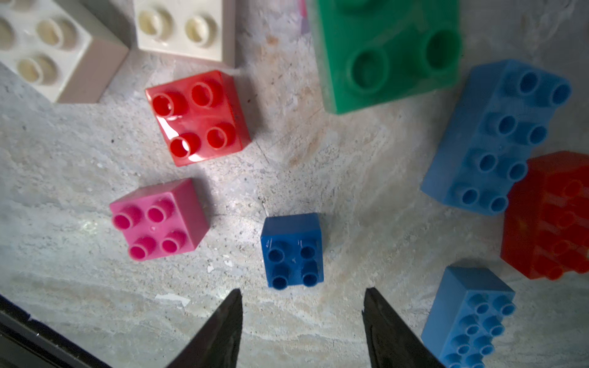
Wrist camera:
Range to the small blue square, in centimeters? Just the number. -> 10.6
How wide is the small blue square from the gripper's point of view, in centimeters? Just the number. -> 3.0
